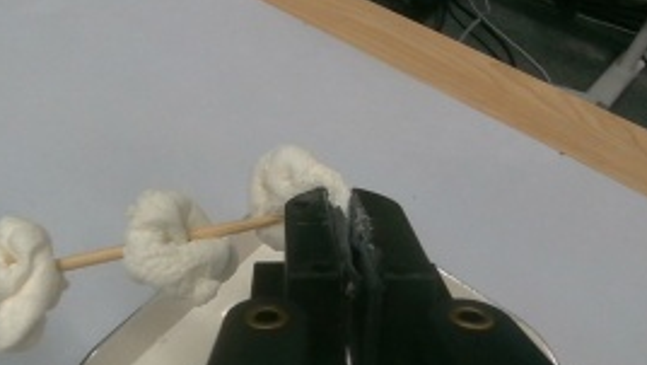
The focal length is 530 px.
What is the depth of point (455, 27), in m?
1.606
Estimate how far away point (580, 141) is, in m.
0.358
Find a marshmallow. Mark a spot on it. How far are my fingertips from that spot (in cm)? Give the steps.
Where the fingertips would meet: pixel (327, 238), depth ≈ 11.2 cm
Marshmallow: pixel (18, 276), depth ≈ 9.7 cm
Ahead = object depth - fingertip depth = 9.7 - 11.2 = -1.5 cm
Right of the fingertips ≈ -5.9 cm
Down from the fingertips ≈ 0.6 cm
Distance = √(ahead² + right² + down²) = √((-1.5)² + (-5.9)² + 0.6²) = 6.1 cm
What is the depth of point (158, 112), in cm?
31.7
